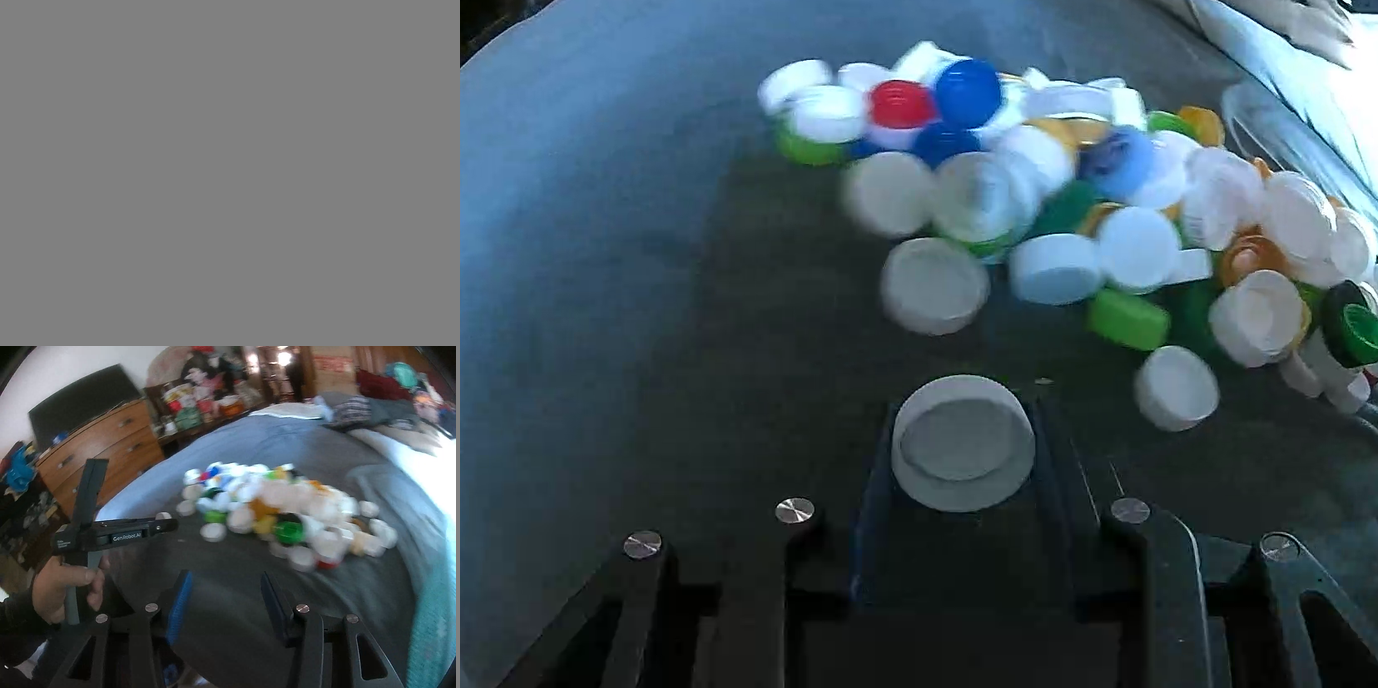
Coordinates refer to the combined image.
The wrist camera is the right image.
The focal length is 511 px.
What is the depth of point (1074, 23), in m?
0.436
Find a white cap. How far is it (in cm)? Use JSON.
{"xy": [963, 453], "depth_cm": 10.8}
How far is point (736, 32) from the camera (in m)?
0.258
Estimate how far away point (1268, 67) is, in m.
0.570
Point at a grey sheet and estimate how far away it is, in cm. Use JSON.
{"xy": [540, 238], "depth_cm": 13.9}
